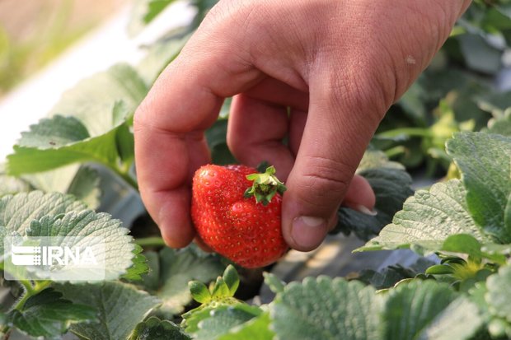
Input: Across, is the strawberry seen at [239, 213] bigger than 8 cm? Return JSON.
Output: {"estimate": false}
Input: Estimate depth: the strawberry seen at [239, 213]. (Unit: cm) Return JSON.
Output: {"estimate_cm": 41.9}
